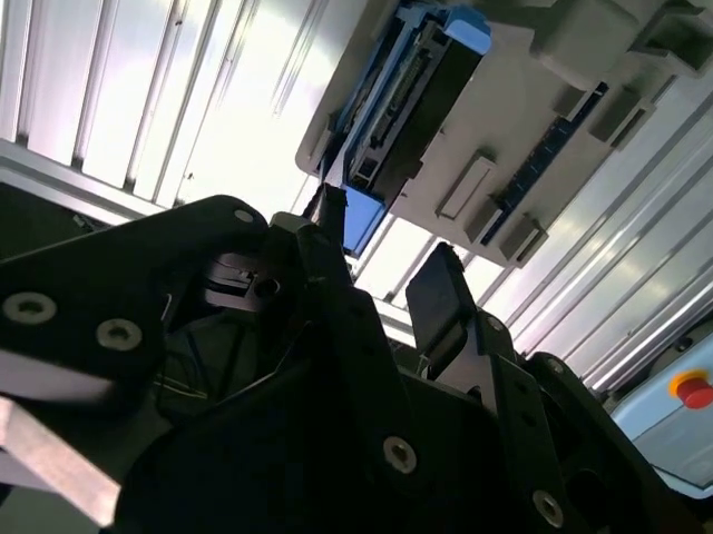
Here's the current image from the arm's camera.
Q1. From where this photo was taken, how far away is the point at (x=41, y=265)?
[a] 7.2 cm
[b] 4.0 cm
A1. [a] 7.2 cm

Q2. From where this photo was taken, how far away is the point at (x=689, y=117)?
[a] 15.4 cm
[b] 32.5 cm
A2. [b] 32.5 cm

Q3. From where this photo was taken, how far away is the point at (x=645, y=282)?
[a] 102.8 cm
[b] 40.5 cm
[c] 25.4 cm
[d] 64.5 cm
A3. [b] 40.5 cm

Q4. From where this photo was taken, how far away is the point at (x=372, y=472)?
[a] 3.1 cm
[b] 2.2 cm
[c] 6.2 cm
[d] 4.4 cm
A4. [c] 6.2 cm

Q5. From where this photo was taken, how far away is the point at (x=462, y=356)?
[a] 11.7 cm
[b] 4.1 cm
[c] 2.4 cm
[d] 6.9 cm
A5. [a] 11.7 cm

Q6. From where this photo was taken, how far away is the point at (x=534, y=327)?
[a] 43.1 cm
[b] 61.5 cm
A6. [a] 43.1 cm

